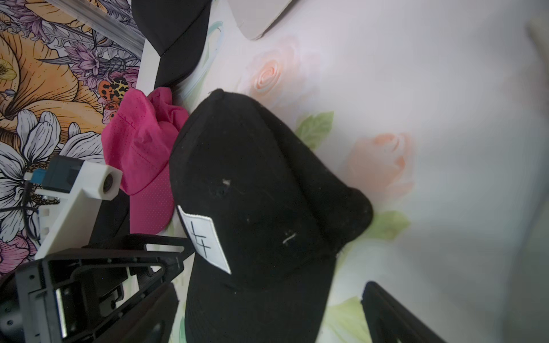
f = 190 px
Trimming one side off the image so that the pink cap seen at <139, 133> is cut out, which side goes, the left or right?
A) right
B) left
B
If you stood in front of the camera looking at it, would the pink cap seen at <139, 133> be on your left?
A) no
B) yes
A
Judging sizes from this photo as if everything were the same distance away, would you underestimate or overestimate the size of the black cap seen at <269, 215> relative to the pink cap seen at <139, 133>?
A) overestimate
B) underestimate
A
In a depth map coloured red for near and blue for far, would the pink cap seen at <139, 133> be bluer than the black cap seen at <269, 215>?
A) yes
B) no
A
